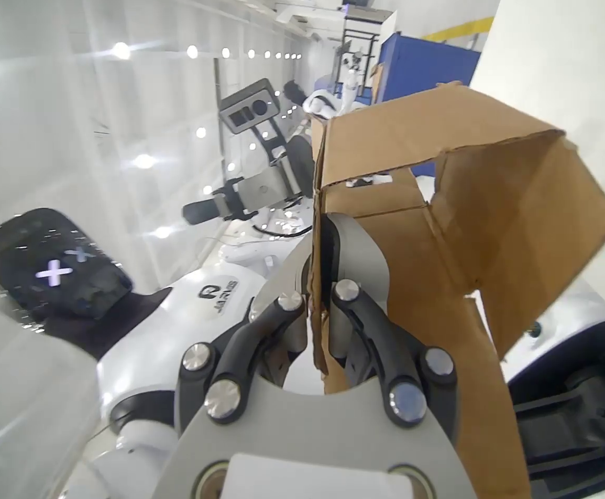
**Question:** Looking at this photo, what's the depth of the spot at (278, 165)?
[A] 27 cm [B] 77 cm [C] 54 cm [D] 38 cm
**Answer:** [A]

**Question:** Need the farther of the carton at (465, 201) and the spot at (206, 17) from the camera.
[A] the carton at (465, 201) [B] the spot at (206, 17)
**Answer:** [B]

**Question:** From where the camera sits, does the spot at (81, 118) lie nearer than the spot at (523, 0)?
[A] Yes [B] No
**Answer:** [B]

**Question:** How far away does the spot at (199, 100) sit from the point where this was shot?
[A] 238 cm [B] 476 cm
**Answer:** [B]

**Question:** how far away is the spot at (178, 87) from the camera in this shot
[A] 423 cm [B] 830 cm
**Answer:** [A]

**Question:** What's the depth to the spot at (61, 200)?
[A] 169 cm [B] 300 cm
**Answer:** [B]

